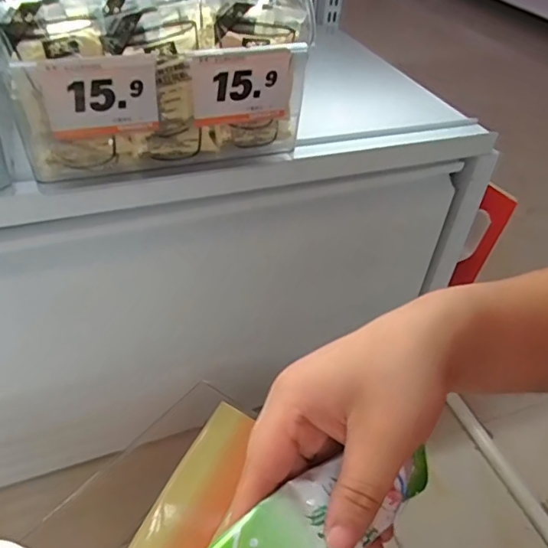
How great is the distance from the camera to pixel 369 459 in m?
0.208

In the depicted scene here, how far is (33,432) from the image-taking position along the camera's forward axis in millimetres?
598

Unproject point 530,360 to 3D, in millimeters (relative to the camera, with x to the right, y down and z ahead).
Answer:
(135, 46, 273)

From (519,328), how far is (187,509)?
39.4cm

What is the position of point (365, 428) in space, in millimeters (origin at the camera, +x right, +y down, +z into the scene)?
(37, 63, 211)

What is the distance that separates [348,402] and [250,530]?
65 mm

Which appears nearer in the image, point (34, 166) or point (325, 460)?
point (325, 460)

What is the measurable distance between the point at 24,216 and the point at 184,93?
0.556 ft

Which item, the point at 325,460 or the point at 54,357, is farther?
the point at 54,357

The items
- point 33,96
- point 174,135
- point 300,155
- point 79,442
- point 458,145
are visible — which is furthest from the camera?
point 79,442

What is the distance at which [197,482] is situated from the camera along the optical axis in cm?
53.1

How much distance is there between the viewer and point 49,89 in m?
0.370

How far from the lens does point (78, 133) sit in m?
0.397

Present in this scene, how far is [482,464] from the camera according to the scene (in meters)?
0.667

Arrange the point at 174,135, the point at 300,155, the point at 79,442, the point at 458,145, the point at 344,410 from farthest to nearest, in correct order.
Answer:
1. the point at 79,442
2. the point at 458,145
3. the point at 300,155
4. the point at 174,135
5. the point at 344,410

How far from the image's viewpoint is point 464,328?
23.9cm

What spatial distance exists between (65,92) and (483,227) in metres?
0.581

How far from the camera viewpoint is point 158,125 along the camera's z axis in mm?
419

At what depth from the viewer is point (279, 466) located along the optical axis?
217mm

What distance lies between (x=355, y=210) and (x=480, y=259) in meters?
0.257

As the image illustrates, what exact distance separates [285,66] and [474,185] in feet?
0.977

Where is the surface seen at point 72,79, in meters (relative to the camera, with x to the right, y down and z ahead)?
(-0.144, -0.139, 0.371)

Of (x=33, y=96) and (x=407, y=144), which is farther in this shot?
(x=407, y=144)
